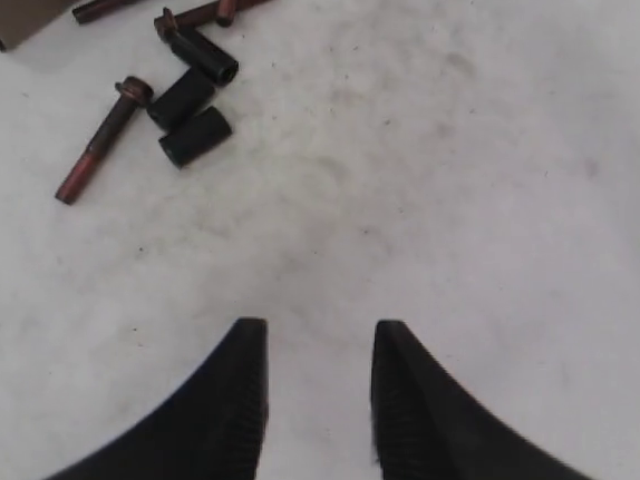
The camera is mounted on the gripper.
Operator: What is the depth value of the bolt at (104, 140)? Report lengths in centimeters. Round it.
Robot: Around 28 cm.
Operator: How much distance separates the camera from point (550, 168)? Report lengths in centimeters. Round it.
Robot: Around 31 cm.
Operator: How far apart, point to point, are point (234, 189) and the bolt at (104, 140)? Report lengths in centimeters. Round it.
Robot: Around 7 cm.
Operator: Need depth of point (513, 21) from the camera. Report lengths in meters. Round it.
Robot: Around 0.33 m.
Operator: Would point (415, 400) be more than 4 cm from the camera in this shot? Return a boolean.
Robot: True
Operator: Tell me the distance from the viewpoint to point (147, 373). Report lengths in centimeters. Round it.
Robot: Around 26 cm.
